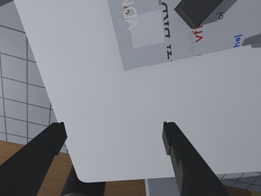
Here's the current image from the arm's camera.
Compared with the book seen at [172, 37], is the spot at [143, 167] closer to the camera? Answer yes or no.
no

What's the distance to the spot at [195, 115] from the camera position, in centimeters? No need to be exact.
23 cm

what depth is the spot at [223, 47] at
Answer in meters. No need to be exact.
0.18 m

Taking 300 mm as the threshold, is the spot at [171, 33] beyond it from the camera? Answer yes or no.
no

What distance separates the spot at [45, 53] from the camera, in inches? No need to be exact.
8 in

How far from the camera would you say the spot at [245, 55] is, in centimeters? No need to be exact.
19 cm

